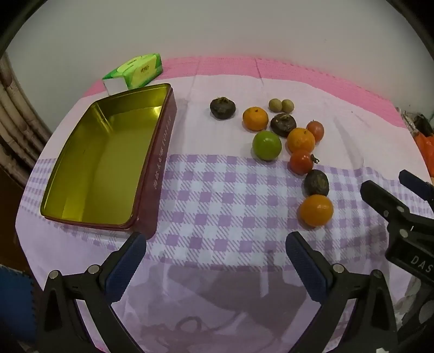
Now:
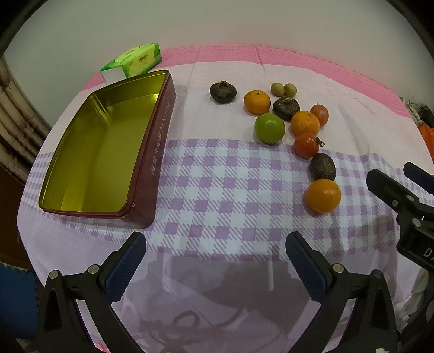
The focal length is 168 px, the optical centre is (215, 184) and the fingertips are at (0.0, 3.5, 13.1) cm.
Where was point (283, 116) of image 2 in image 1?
[280, 133]
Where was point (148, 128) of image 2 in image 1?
[151, 143]
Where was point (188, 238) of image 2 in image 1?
[188, 249]
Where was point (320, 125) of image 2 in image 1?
[315, 141]
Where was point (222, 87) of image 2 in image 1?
[221, 102]
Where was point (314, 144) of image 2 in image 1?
[309, 161]
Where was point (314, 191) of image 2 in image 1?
[308, 206]
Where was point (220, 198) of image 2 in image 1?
[219, 212]
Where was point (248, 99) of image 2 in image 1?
[247, 115]
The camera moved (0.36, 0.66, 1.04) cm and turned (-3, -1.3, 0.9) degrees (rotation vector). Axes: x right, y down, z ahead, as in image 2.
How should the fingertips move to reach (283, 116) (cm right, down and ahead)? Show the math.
Same point in image 1: (280, 133)
Lens distortion: too large to triangulate
Estimated depth ~ 21.0 cm
Right of the camera ~ 9.5 cm
Down from the camera ~ -9.7 cm
Offset = (right, down, depth) - fingertips = (9.5, -9.7, 21.0) - (0.0, 3.5, 13.1) = (9.5, -13.2, 7.9) cm
Between the fingers? no
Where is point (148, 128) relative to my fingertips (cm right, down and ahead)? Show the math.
Same point in image 1: (151, 143)
Lens distortion: too large to triangulate
Estimated depth ~ 15.6 cm
Right of the camera ~ -7.0 cm
Down from the camera ~ -5.8 cm
Offset = (right, down, depth) - fingertips = (-7.0, -5.8, 15.6) - (0.0, 3.5, 13.1) = (-7.0, -9.3, 2.5) cm
Between the fingers? no
